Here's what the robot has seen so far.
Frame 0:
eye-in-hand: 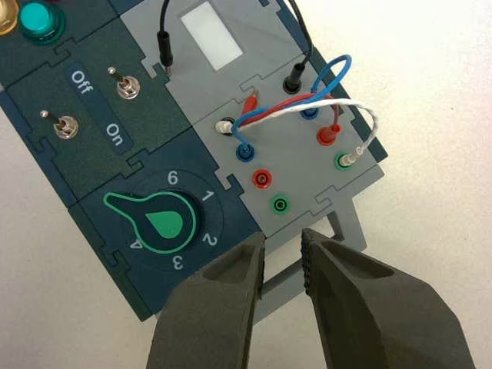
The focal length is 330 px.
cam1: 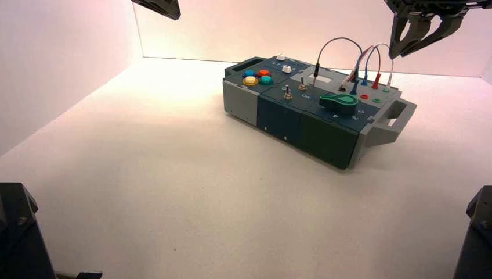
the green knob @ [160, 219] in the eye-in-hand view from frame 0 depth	22 cm.
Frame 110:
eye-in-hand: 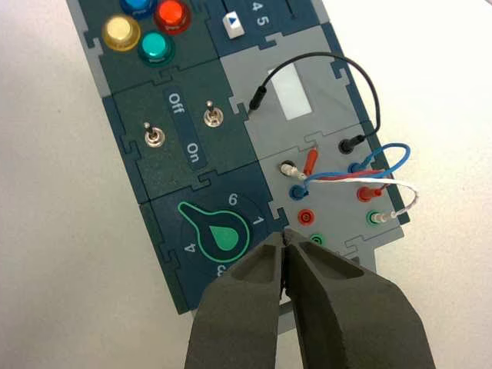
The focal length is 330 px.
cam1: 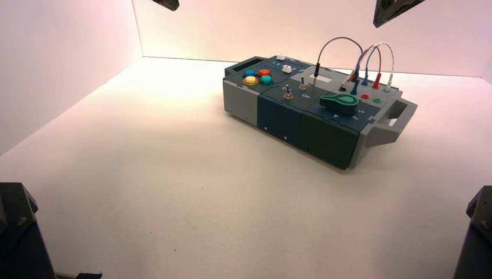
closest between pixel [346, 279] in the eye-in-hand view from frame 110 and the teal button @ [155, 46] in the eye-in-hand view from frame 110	Pixel [346, 279] in the eye-in-hand view from frame 110.
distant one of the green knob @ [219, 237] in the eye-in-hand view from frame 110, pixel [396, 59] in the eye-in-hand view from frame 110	Pixel [396, 59] in the eye-in-hand view from frame 110.
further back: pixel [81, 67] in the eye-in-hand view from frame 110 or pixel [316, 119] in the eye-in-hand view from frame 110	Pixel [81, 67] in the eye-in-hand view from frame 110.
